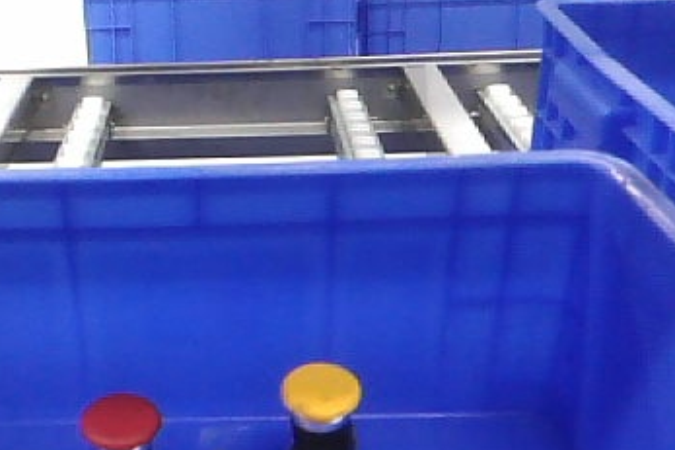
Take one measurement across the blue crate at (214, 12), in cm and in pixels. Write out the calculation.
Real size ~ 39.8 cm
Opposite edges: (86, 20), (354, 10)
Size in the image = sqrt((354 - 86)**2 + (20 - 10)**2) = 268 px
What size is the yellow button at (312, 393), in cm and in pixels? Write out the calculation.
Real size ~ 3.7 cm
Opposite edges: (283, 393), (360, 393)
Size in the image = 360 - 283 = 77 px
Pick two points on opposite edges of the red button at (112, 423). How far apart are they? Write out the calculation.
Real size ~ 3.7 cm
Opposite edges: (80, 423), (160, 423)
Size in the image = 160 - 80 = 80 px
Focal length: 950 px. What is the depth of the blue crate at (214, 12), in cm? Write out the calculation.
Distance = focal length * real size / size in the image = 950 * 39.8 / 268 = 141.1 cm
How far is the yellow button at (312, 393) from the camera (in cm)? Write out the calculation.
Distance = focal length * real size / size in the image = 950 * 3.7 / 77 = 45.6 cm
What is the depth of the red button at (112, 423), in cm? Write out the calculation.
Distance = focal length * real size / size in the image = 950 * 3.7 / 80 = 43.9 cm
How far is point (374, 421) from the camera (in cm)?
54.5
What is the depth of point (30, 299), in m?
0.517
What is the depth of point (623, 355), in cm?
44.7
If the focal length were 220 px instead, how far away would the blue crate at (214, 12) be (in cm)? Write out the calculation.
Distance = focal length * real size / size in the image = 220 * 39.8 / 268 = 32.7 cm
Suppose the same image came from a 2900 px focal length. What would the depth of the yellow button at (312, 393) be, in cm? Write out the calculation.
Distance = focal length * real size / size in the image = 2900 * 3.7 / 77 = 139.4 cm
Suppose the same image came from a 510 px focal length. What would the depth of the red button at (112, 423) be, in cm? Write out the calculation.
Distance = focal length * real size / size in the image = 510 * 3.7 / 80 = 23.6 cm
